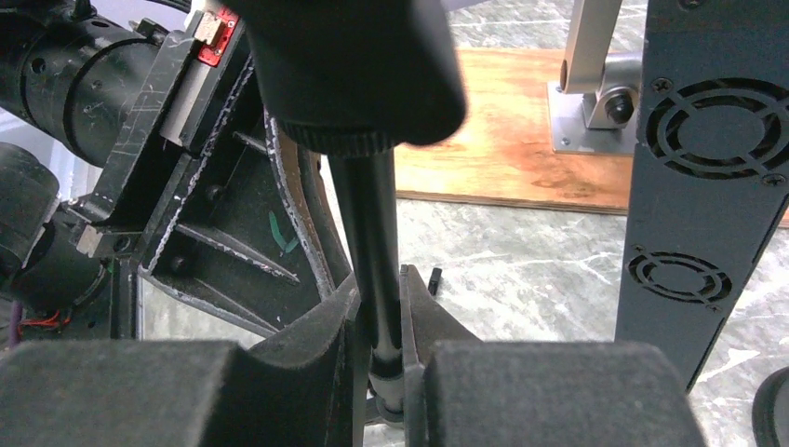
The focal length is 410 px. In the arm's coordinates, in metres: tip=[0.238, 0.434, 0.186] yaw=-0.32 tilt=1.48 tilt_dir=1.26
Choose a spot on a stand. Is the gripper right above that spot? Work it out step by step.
Stand: pixel (372, 242)
Going straight down, the gripper lands at: (413, 385)
Error right in the picture: about 0.005 m, ignoring height (the point only appears left of the landing spot because of the viewpoint)
Error up in the picture: about -0.029 m, ignoring height (the point only appears above the landing spot because of the viewpoint)
Picture right, in the arm's axes = (cos(yaw), sin(yaw)) = (cos(-0.32), sin(-0.32)) = (0.949, -0.315)
Picture up, in the arm's axes = (-sin(yaw), cos(yaw)) = (0.315, 0.949)
Move = error right * picture right + error up * picture up = 0.005 * (0.949, -0.315) + (-0.029) * (0.315, 0.949) = (-0.004, -0.029) m
New position = tip + move = (0.238, 0.434) + (-0.004, -0.029) = (0.234, 0.405) m
Distance to move = sqrt((-0.004)^2 + (-0.029)^2) = 0.029 m
Lined up (within 0.02 m)? 0.029 >= 0.02, so no
